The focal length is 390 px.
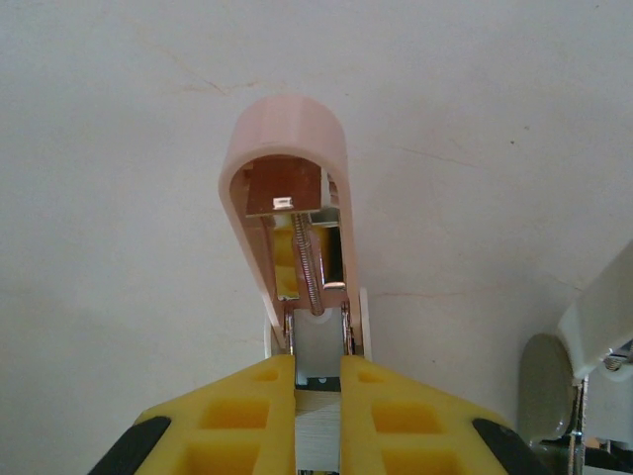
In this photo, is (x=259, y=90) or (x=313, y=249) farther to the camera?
(x=259, y=90)

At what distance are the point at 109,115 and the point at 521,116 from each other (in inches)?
5.76

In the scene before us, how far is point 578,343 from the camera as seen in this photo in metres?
0.088

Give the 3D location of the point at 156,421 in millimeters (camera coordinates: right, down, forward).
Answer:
(-26, 30, 63)

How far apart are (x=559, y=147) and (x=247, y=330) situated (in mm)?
115

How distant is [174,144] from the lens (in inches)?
5.49

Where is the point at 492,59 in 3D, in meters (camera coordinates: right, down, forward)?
(0.060, -0.060, 0.131)

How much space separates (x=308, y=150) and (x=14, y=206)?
0.137 metres

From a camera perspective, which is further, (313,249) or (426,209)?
(426,209)

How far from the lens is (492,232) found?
0.121 meters

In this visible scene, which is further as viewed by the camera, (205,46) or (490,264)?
(205,46)

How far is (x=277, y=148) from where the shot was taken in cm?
6.2

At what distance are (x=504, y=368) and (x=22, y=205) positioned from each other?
0.174 m

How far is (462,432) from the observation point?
60mm

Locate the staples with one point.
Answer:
(316, 435)

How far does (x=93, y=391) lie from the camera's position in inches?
5.00

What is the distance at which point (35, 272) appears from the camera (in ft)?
0.450

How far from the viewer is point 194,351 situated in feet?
0.411
